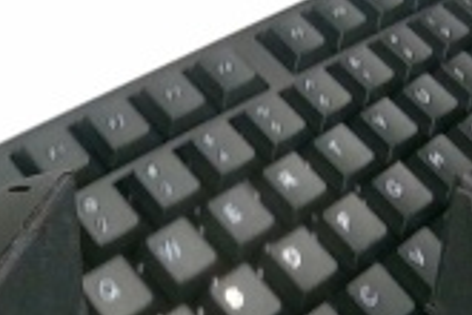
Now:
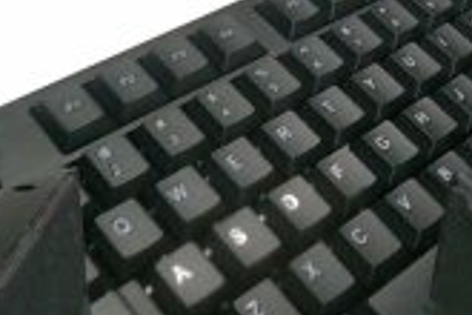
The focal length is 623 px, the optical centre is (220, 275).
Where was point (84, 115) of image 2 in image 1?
[69, 163]
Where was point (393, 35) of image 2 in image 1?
[405, 67]
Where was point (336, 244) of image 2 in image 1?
[342, 305]
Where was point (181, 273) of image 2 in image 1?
out of view
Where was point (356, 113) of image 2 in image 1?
[364, 154]
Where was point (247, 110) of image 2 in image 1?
[246, 153]
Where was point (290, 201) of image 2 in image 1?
[292, 257]
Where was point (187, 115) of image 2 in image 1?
[181, 160]
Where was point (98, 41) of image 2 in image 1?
[89, 72]
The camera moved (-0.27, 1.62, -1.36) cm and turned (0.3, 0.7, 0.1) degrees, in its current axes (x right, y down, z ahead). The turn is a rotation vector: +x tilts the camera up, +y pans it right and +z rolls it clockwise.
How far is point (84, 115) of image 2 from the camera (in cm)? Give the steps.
Same point in image 1: (69, 163)
Lens distortion: small
Corrected for the turn = (69, 163) rotated by (-0.3, -0.7, -0.1) degrees = (61, 166)
Disparity in y = 166 - 115 = 51 px
Pixels from centre = 166 - 275 = -109 px
Depth = (focal length · move down - pixels from centre · move ahead) / disparity = (623 · 1.62 - (-109) · (-1.36)) / 51 = (1009.26 - 148.24) / 51 = 861.02 / 51 = 16.9 cm
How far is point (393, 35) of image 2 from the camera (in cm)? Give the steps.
Same point in image 1: (405, 67)
Lens distortion: small
Corrected for the turn = (405, 67) rotated by (-0.3, -0.7, -0.1) degrees = (396, 71)
Disparity in y = 71 - 35 = 36 px
Pixels from centre = 71 - 275 = -204 px
Depth = (focal length · move down - pixels from centre · move ahead) / disparity = (623 · 1.62 - (-204) · (-1.36)) / 36 = (1009.26 - 277.44) / 36 = 731.82 / 36 = 20.3 cm
